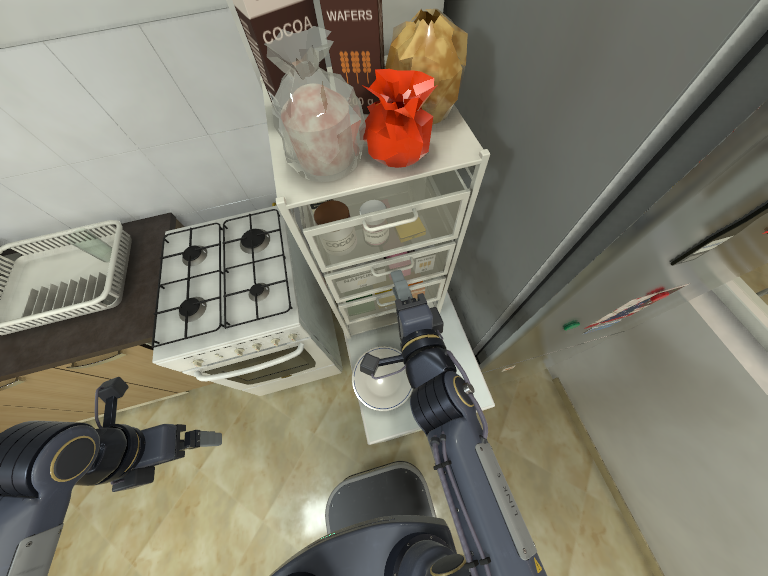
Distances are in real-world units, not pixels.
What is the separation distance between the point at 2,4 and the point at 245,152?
619 mm

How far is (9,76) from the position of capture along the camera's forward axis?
82.3 centimetres

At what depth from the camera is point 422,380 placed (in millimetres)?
418

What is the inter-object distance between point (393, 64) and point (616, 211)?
34.7 cm

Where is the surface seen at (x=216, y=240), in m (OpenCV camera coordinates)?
(-0.684, -0.194, 1.192)

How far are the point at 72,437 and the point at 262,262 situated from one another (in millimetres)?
872

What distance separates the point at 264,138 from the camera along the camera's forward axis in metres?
1.161

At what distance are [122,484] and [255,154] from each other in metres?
1.168

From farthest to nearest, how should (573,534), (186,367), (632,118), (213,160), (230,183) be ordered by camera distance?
(573,534) → (230,183) → (213,160) → (186,367) → (632,118)

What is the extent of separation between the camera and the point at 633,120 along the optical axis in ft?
0.941

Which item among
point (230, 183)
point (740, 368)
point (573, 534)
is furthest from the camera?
point (573, 534)

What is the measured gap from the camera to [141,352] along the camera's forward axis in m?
1.173

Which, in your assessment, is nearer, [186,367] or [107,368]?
[186,367]

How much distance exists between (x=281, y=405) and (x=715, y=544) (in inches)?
75.89

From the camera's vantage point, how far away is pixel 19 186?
107.6 cm

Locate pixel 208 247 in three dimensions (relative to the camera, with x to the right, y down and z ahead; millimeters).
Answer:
(-685, -158, 1139)

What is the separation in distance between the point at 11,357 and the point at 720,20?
1846 millimetres

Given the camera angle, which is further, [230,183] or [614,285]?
[230,183]

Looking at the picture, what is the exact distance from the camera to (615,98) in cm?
29.8

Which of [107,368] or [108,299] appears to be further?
[107,368]

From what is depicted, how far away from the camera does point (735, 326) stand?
861 millimetres

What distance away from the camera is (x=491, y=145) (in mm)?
540

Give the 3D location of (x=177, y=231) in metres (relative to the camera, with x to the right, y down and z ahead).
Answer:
(-0.841, -0.230, 1.189)
